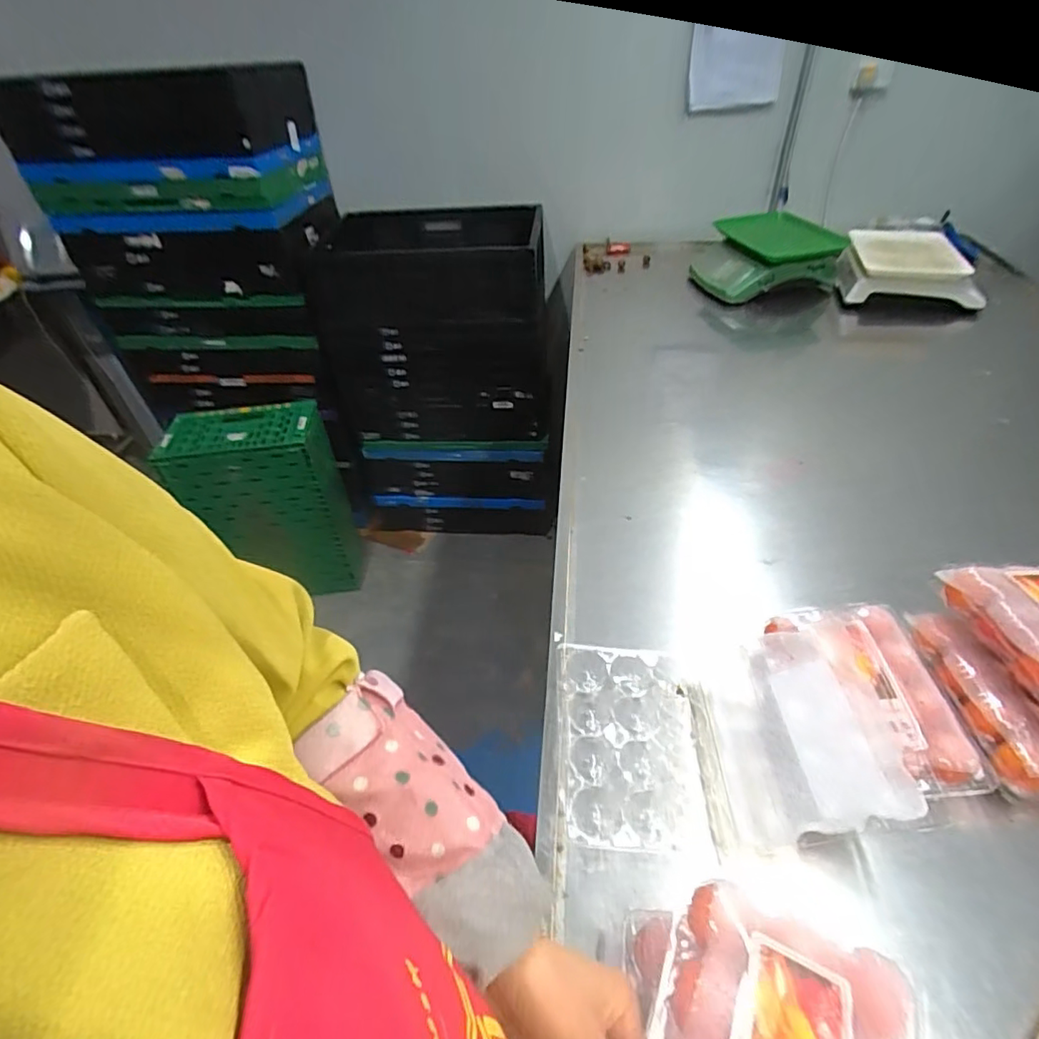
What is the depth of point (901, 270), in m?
1.219
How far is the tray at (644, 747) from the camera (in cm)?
54.7
